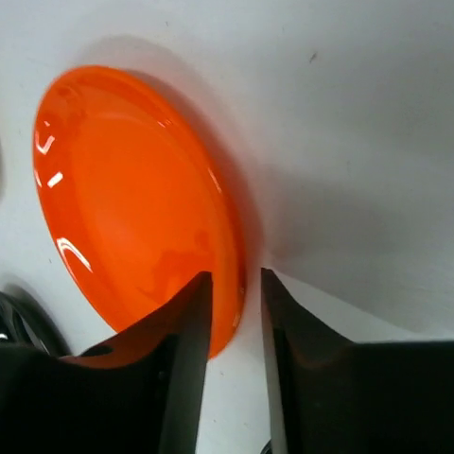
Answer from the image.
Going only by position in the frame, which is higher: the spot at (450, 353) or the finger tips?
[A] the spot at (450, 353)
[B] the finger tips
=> B
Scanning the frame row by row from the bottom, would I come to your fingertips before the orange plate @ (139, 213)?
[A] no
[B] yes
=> B
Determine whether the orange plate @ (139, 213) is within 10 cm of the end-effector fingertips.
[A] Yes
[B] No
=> A
